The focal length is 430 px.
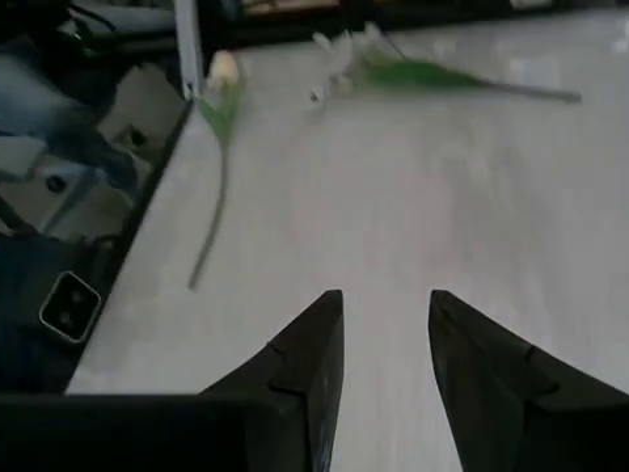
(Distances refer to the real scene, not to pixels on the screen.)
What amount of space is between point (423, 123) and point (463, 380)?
385mm

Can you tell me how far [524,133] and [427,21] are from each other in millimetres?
231

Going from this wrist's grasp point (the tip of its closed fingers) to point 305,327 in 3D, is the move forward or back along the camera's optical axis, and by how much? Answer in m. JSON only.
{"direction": "back", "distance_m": 0.027}

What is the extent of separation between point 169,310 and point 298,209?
0.138 m

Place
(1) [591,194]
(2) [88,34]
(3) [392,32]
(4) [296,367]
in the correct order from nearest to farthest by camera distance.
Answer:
(4) [296,367], (1) [591,194], (3) [392,32], (2) [88,34]

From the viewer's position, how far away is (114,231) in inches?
16.15

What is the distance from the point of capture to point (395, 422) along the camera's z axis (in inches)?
10.26

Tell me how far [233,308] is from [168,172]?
0.192m

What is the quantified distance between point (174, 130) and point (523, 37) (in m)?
0.425

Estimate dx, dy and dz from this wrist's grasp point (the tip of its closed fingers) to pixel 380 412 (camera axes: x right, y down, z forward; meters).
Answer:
(0.023, 0.094, 0.158)

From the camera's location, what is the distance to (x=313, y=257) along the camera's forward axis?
35.2 centimetres

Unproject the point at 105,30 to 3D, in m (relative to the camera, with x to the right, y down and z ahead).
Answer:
(-0.304, -0.300, 0.639)

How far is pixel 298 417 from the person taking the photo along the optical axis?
5.3cm

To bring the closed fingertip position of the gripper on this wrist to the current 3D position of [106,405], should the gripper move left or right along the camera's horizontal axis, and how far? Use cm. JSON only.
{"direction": "left", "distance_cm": 3.7}

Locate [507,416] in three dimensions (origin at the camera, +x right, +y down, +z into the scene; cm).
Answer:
(2.9, 2.7, 6.1)

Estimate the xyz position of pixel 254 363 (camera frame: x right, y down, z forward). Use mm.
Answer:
(-9, 20, 67)

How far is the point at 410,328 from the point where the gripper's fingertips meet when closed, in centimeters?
20.0

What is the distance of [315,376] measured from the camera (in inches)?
2.49

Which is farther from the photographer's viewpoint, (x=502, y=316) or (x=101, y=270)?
(x=101, y=270)

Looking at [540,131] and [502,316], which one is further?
[540,131]

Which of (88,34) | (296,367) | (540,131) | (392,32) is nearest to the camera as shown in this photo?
(296,367)

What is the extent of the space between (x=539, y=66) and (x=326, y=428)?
49.5cm

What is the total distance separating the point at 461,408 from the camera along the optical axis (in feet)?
0.258

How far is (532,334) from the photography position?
273 mm

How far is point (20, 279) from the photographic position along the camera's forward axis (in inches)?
13.61

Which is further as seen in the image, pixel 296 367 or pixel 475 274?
pixel 475 274

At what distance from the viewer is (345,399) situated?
0.277 m
